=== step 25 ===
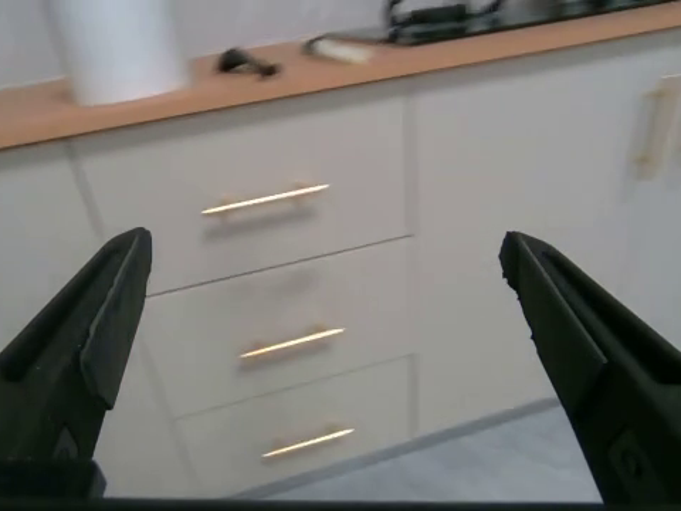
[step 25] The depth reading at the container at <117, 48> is 18.4 inches.
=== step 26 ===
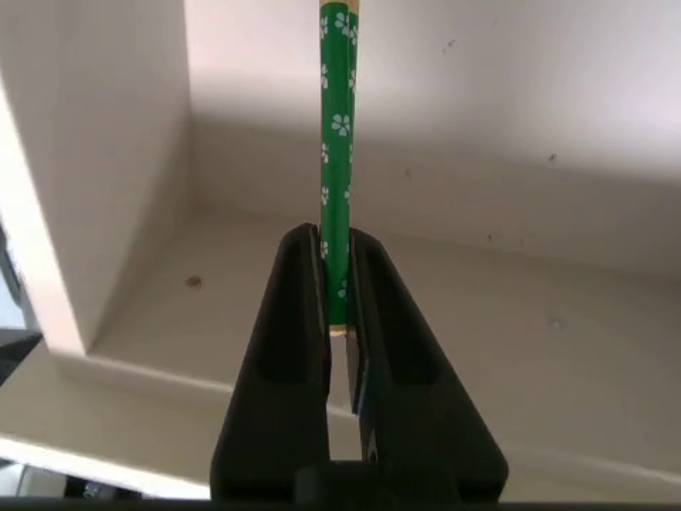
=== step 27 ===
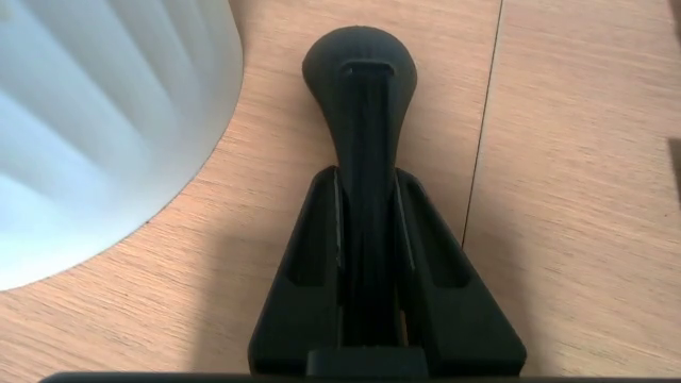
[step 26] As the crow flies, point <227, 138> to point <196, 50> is 2.0 inches.
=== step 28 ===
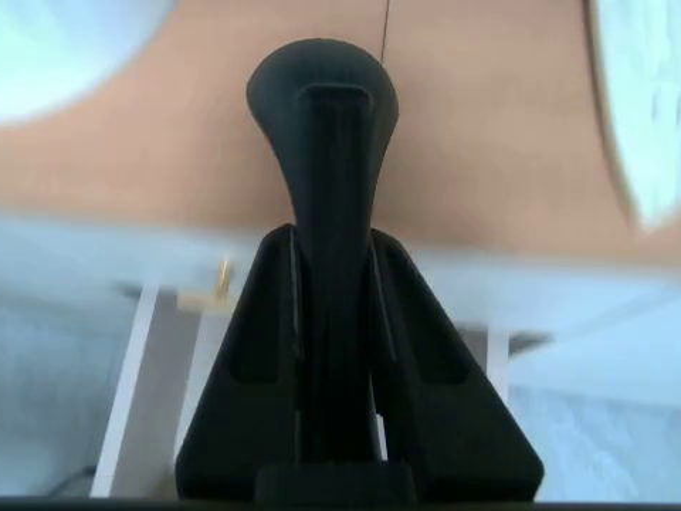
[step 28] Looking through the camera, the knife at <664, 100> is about 6.6 inches away.
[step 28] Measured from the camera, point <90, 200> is 6.8 inches away.
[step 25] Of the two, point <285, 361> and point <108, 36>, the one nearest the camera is point <108, 36>.
